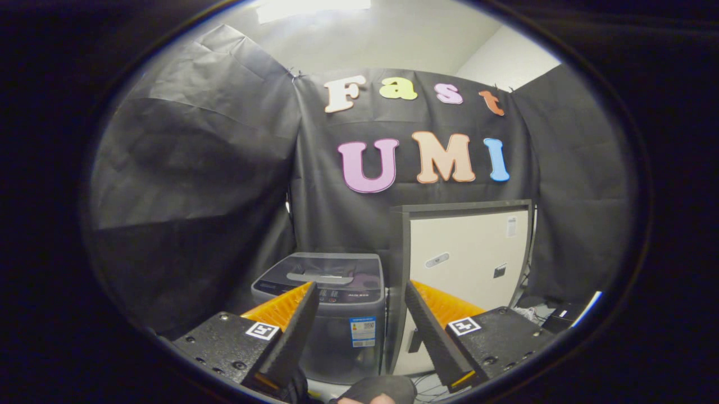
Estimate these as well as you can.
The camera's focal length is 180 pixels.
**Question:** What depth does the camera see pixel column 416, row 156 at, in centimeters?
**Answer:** 40.8

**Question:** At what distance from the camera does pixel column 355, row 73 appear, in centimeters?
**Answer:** 39.8

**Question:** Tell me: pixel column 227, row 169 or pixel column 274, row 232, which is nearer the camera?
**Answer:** pixel column 227, row 169

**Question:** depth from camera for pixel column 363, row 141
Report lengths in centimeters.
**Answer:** 41.7

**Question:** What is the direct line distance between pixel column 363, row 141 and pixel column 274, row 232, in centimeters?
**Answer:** 32.7

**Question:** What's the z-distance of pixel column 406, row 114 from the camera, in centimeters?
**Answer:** 39.9

